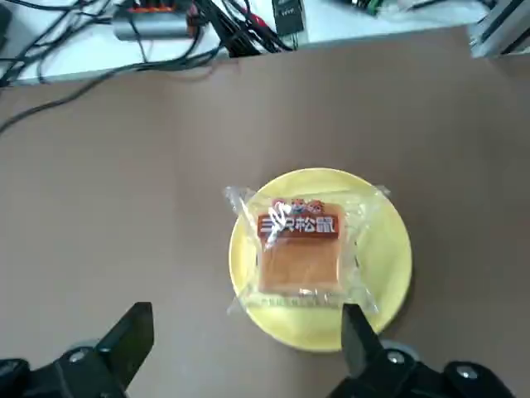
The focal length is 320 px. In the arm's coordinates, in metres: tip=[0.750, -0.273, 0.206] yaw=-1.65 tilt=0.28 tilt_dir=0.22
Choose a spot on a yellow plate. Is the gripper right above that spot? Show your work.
Yellow plate: at (310, 329)
Spot straight below the gripper: (269, 284)
Gap right in the image ≈ 0.035 m
Gap up in the image ≈ -0.056 m
Image right, in the arm's axes = (cos(yaw), sin(yaw)) = (cos(-1.65), sin(-1.65)) = (-0.079, -0.997)
Image up, in the arm's axes = (-sin(yaw), cos(yaw)) = (0.997, -0.079)
Move = gap right · image right + gap up · image up = 0.035 · (-0.079, -0.997) + (-0.056) · (0.997, -0.079) = (-0.059, -0.030) m
Goal = tip + move = (0.750, -0.273) + (-0.059, -0.030) = (0.691, -0.303) m
Length of the move = √((-0.059)² + (-0.030)²) = 0.066 m
Lined up (within 0.02 m)? 0.066 ≥ 0.02, so no
